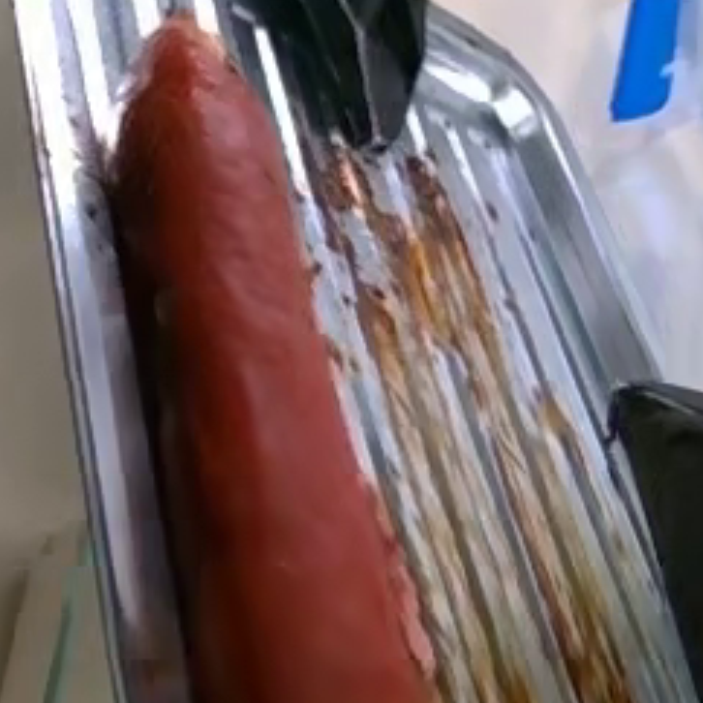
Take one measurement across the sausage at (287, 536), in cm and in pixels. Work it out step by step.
Actual size ≈ 1.8 cm
Edge pixels: (179, 560), (375, 517)
Size in pixels = √((375 - 179)² + (560 - 517)²) = 201 px
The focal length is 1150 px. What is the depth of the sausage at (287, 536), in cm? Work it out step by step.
Depth = focal length × actual size / size in pixels = 1150 × 1.8 / 201 = 10.3 cm
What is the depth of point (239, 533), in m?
0.097
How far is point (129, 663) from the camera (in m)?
0.093
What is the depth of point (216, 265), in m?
0.113
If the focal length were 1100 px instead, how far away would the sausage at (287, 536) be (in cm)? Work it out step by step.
Depth = focal length × actual size / size in pixels = 1100 × 1.8 / 201 = 9.9 cm
